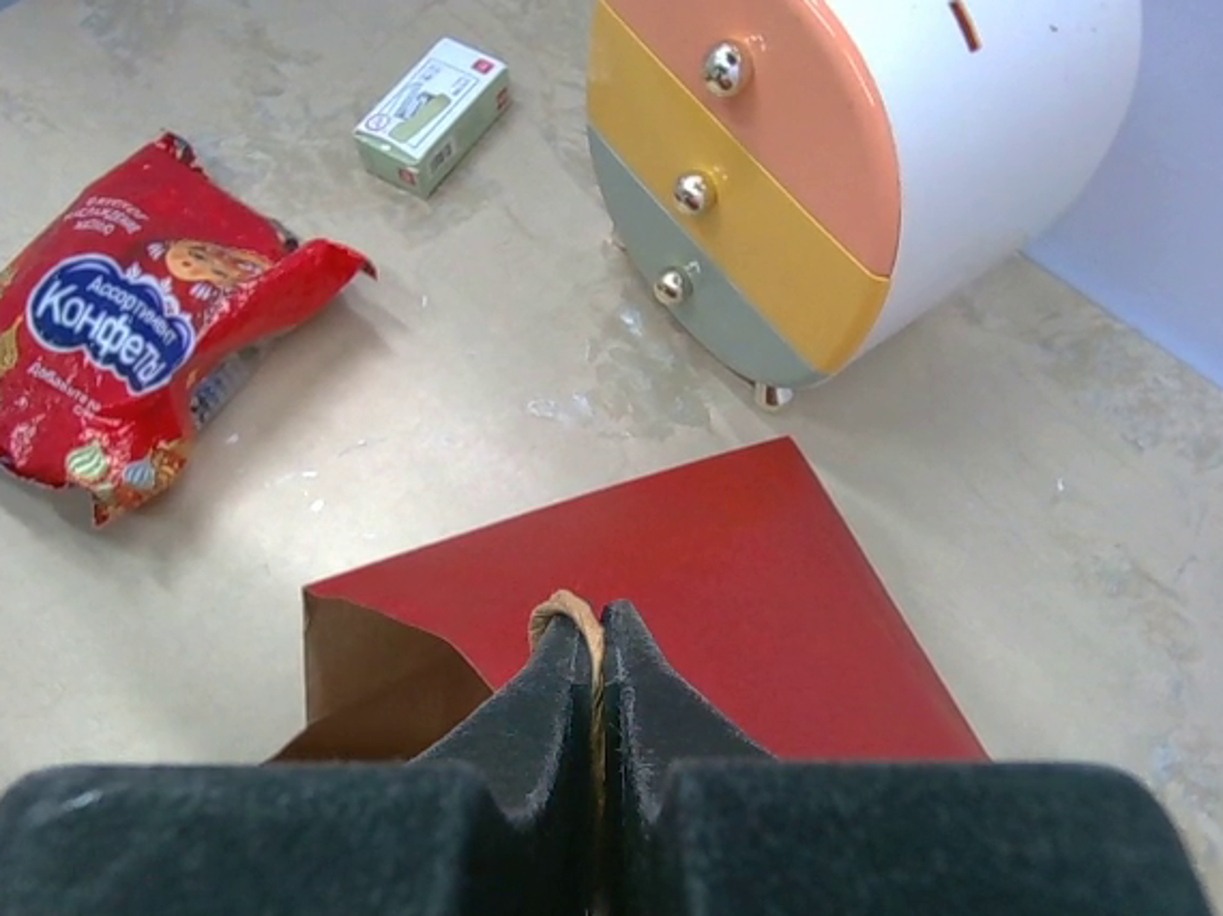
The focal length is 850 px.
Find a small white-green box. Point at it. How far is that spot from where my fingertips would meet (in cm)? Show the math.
Where the fingertips would meet: at (597, 615), depth: about 15.0 cm
Small white-green box: at (430, 119), depth: about 57.0 cm
Ahead = object depth - fingertip depth = 57.0 - 15.0 = 42.0 cm
Right of the fingertips: about -11.7 cm
Down from the fingertips: about -29.3 cm
Straight-line distance = sqrt(ahead^2 + right^2 + down^2) = sqrt(42.0^2 + (-11.7)^2 + (-29.3)^2) = 52.5 cm
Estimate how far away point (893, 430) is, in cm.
54.8
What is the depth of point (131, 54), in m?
0.625
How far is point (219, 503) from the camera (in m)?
0.502
